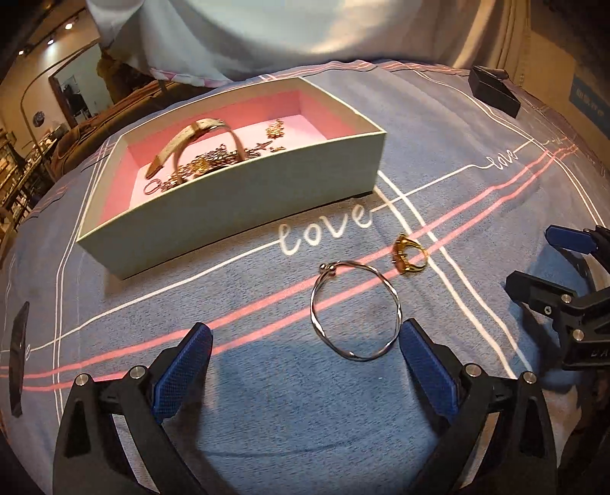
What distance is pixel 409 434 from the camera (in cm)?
7.5

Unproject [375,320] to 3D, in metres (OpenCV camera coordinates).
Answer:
(0.036, 0.032, 0.112)

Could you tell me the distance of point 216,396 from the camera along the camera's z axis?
0.305ft

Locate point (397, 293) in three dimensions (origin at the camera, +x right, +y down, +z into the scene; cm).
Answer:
(5.1, 2.0, 12.0)

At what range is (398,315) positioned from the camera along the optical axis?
0.113m

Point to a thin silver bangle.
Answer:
[356,310]

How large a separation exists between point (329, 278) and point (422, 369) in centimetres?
6.7

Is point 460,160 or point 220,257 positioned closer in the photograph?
point 220,257

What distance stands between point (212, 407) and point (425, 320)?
0.387 ft

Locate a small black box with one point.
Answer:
(494, 91)

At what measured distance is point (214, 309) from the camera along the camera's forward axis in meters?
0.118

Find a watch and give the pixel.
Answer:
(198, 142)

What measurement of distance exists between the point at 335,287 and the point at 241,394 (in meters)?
0.073

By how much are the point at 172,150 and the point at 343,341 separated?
14.8 cm

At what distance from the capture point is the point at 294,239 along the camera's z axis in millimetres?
140

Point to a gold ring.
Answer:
[409,253]

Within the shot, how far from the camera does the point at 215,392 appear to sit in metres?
0.094

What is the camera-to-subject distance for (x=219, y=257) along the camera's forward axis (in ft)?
0.443

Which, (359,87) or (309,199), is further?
(359,87)

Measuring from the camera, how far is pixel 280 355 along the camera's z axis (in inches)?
4.08

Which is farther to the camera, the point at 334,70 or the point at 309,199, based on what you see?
the point at 334,70
